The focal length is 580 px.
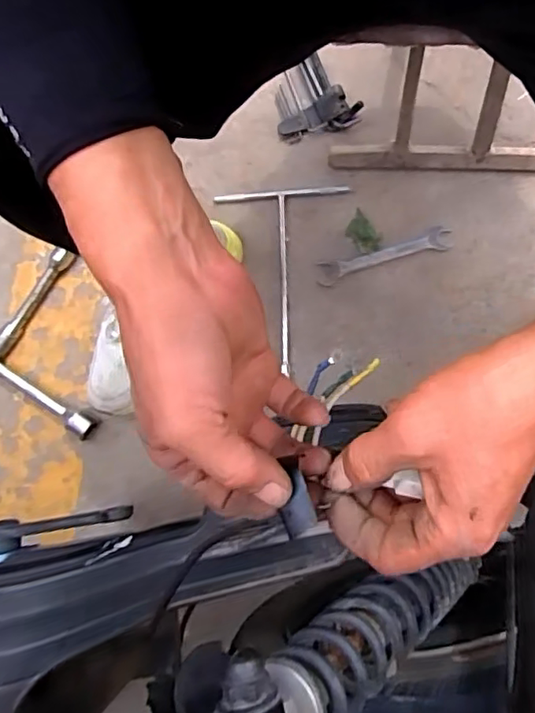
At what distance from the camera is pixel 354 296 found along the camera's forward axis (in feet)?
2.565

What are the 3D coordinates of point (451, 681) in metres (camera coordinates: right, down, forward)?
(0.110, 0.178, 0.350)

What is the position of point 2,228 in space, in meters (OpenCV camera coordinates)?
(-0.355, -0.196, 0.878)

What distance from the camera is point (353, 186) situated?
2.541ft

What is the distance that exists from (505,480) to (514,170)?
623 millimetres

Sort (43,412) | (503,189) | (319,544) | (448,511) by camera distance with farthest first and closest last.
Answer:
(43,412)
(503,189)
(319,544)
(448,511)

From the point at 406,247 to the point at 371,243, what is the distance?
4.9cm

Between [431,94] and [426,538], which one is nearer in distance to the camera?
[426,538]

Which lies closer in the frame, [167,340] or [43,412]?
[167,340]

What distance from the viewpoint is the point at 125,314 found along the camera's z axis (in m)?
0.275

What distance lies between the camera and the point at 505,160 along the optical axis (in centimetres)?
71.9

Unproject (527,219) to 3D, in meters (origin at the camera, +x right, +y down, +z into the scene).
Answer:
(0.362, -0.194, 0.721)

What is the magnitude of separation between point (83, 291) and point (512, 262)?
0.589 metres

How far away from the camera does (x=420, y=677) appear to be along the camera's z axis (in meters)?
0.358

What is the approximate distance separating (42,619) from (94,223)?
0.290 m

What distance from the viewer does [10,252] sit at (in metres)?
0.871

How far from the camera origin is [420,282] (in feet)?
2.512

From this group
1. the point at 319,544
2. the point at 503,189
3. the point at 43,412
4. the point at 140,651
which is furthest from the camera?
the point at 43,412

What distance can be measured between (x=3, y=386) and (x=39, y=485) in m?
0.138

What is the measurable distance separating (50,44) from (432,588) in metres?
0.358

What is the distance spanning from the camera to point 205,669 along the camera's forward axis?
0.464 meters

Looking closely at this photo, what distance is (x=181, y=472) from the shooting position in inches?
12.02
